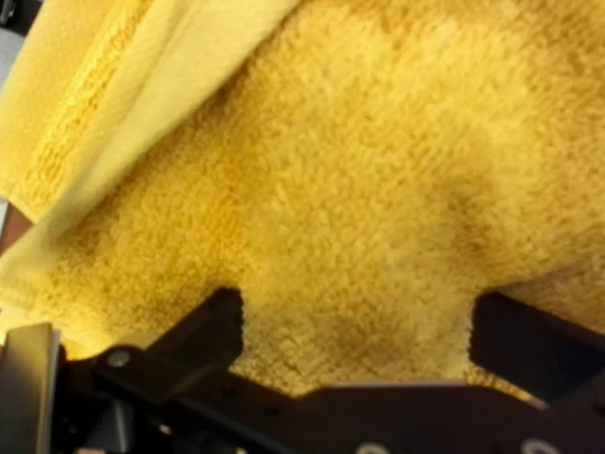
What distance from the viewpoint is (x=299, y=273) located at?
0.13m

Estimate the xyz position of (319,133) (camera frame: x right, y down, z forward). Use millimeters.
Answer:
(4, -25, 126)

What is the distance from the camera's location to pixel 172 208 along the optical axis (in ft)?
0.44

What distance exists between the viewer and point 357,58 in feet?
0.40

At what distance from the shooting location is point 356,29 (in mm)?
121

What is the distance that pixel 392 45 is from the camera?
0.12 meters

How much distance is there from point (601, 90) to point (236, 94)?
92 millimetres

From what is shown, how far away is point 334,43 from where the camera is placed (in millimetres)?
122

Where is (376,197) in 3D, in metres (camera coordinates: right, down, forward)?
(0.020, -0.008, 0.126)

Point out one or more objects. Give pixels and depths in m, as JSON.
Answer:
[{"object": "yellow terry-cloth towel", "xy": [366, 157], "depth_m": 0.123}]

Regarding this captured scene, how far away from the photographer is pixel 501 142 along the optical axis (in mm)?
122

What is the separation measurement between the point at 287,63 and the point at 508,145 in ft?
0.20

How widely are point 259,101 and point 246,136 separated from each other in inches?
0.41

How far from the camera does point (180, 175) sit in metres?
0.14
